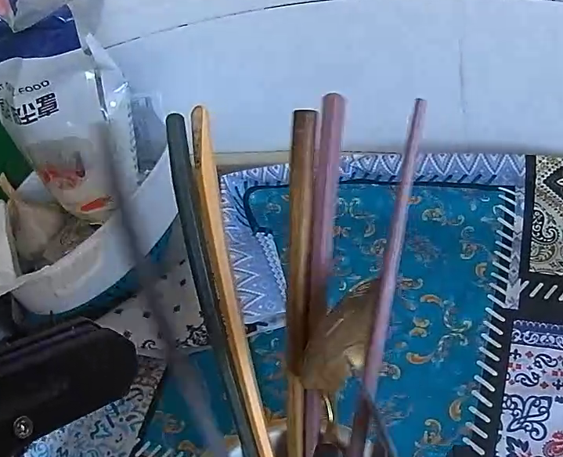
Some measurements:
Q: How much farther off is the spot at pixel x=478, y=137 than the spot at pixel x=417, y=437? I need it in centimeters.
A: The gap is 7.0cm.
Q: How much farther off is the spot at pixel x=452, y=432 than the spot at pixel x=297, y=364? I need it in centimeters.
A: The gap is 7.6cm.
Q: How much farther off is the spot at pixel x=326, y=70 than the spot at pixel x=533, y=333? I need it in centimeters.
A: The gap is 6.4cm.
